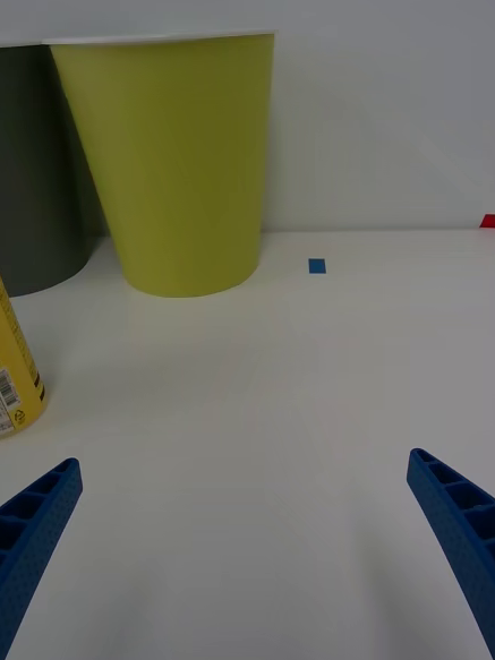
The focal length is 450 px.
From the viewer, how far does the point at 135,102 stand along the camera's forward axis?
0.346m

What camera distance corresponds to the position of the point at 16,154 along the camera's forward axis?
1.338ft

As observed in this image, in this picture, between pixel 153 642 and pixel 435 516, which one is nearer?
pixel 435 516

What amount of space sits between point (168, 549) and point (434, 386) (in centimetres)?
22.7

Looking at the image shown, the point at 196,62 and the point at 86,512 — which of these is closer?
the point at 86,512

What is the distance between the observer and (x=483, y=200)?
1.902 ft

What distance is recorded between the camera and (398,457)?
285 millimetres

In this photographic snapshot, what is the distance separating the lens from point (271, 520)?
0.251 meters

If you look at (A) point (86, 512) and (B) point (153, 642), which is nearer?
(B) point (153, 642)

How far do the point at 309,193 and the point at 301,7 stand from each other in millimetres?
197

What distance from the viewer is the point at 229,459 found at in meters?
0.289

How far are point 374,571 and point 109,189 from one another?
37.0cm

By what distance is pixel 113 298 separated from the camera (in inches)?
18.56

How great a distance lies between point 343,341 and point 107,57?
0.951 feet

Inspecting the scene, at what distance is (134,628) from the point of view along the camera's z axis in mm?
205

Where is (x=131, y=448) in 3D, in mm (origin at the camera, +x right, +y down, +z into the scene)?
(-78, 81, 298)

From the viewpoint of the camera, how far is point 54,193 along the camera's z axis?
1.500ft

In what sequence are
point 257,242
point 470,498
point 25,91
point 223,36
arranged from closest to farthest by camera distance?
point 470,498 < point 223,36 < point 25,91 < point 257,242

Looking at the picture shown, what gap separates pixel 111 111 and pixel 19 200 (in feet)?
0.471

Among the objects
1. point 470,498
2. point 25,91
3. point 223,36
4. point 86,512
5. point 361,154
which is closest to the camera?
point 470,498

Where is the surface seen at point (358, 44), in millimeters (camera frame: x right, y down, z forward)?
(120, -309, 485)

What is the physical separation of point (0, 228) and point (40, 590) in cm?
34.2

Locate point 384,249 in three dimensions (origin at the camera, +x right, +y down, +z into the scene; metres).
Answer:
(0.169, -0.099, 0.553)
